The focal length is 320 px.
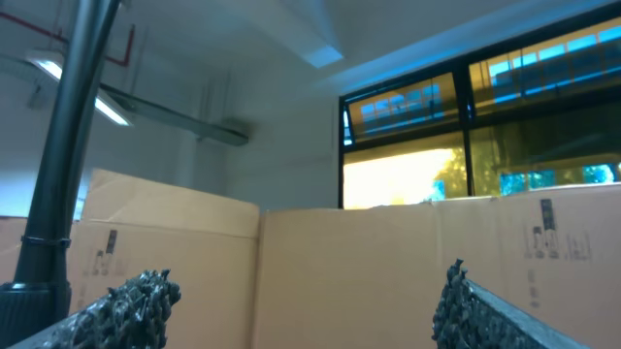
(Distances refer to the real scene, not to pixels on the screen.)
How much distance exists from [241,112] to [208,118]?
50.6 cm

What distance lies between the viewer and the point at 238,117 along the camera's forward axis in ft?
12.529

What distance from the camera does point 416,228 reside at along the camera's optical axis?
837mm

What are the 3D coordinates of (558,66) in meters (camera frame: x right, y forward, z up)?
(1.789, 2.224, 0.761)

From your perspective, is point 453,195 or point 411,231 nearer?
point 411,231

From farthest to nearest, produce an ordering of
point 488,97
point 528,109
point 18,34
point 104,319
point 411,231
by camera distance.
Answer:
point 18,34
point 488,97
point 528,109
point 411,231
point 104,319

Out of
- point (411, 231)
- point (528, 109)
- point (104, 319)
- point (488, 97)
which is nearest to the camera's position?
point (104, 319)

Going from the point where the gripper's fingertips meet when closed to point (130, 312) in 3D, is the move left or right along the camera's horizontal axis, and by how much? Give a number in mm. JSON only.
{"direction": "left", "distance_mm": 42}

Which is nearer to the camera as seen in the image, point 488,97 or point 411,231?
point 411,231

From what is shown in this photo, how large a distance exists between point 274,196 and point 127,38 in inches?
88.29

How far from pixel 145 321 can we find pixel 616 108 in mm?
2843

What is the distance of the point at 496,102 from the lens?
2.443 metres

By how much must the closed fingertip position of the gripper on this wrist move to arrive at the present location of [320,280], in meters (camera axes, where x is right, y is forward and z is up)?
(0.042, 0.918, -0.312)

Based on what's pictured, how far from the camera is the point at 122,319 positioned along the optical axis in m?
0.071

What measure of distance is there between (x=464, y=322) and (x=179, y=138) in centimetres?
412.3

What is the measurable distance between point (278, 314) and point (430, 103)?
2.312 m

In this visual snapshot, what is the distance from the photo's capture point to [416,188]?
2733 millimetres

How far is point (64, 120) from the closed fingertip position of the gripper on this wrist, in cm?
17.0

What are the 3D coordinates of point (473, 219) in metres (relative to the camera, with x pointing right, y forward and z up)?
(0.399, 0.752, -0.112)

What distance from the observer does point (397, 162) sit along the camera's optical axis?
2871 mm

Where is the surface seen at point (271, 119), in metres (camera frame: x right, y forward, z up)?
(-0.431, 3.737, 0.632)

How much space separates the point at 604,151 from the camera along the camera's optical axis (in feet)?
6.637

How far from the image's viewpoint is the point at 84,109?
0.587 feet

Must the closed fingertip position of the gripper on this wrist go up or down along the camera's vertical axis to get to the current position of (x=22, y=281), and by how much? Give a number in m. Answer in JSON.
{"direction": "down", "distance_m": 0.019}

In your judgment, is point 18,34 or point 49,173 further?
point 18,34

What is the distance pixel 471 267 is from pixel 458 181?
1.984m

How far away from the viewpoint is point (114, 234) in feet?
2.993
